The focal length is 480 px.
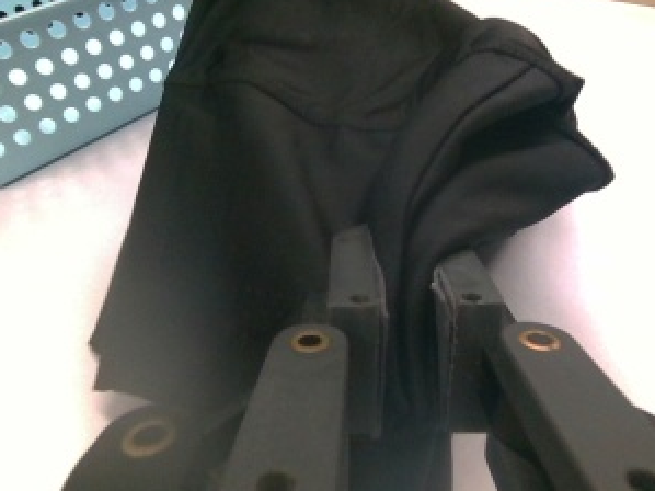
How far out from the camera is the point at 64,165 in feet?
0.995

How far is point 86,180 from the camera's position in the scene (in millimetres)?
289

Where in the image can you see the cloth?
(349, 141)

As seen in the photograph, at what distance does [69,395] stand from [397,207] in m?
0.158

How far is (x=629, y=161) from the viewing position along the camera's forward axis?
0.238m

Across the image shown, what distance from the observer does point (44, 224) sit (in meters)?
0.266

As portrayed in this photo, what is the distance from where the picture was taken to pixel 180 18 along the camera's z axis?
311 millimetres

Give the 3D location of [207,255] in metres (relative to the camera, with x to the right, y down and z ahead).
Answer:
(-0.041, 0.003, 0.166)

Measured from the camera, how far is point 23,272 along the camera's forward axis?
0.242 m

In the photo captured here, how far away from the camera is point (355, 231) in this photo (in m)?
0.121

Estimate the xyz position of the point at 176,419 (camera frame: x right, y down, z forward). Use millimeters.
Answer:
(-18, 21, 59)

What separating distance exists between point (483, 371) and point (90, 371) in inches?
6.75

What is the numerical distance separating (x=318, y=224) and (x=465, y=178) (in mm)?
47

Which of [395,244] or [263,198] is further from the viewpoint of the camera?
[263,198]

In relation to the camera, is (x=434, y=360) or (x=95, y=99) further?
(x=95, y=99)

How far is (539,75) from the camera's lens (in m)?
0.116

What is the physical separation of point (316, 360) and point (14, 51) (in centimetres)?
28.1

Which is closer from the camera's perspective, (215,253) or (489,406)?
(489,406)
